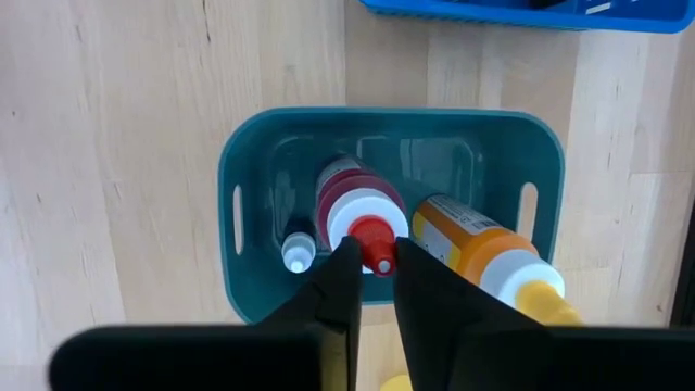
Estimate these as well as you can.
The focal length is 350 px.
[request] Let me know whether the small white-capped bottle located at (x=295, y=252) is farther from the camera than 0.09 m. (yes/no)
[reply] yes
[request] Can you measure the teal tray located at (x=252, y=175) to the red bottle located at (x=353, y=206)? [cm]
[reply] around 8.8 cm
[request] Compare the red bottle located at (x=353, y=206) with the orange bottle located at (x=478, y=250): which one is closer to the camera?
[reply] the red bottle
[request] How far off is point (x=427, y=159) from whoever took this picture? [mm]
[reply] around 214 mm
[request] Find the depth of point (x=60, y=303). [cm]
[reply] around 21.1 cm
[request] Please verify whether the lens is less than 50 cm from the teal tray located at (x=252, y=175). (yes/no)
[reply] yes
